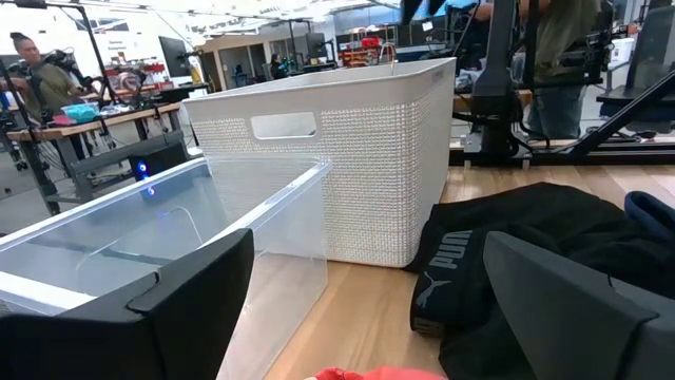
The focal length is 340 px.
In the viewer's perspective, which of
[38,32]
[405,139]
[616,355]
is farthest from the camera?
[38,32]

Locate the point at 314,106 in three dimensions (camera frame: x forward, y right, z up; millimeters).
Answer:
(357, -26, 90)

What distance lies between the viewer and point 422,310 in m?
0.280

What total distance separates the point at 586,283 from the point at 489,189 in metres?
0.509

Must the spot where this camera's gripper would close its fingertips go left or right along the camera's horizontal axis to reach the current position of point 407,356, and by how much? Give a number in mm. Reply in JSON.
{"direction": "right", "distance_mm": 46}

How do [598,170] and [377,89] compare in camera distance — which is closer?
[377,89]

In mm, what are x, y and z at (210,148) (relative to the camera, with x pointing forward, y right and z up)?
(444, -169, 58)

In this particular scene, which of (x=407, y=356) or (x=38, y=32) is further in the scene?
(x=38, y=32)

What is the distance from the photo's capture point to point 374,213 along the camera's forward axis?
37.4 centimetres

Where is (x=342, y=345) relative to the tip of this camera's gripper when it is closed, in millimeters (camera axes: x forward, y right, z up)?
(192, -8, -116)

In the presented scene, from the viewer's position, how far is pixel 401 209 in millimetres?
360

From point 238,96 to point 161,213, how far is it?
15.8 centimetres

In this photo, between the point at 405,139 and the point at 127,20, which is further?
the point at 127,20

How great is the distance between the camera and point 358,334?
312 millimetres

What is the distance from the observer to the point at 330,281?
1.268ft

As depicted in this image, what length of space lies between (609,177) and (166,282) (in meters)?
0.643

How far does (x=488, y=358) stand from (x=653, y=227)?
0.668 feet

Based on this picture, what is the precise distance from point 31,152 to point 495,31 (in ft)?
11.005

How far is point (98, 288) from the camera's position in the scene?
301 mm

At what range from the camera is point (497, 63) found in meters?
0.609

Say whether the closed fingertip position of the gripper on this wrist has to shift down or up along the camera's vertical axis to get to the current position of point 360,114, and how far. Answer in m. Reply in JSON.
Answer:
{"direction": "up", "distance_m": 0.098}

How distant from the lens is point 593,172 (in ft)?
1.804

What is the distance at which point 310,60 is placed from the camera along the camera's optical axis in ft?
13.775

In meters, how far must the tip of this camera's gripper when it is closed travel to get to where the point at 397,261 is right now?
0.286

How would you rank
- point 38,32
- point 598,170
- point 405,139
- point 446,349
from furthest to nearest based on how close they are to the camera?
point 38,32 > point 598,170 > point 405,139 > point 446,349

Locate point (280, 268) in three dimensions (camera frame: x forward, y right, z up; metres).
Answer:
(0.294, -0.052, -0.065)

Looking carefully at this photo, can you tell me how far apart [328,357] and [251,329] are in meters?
0.075
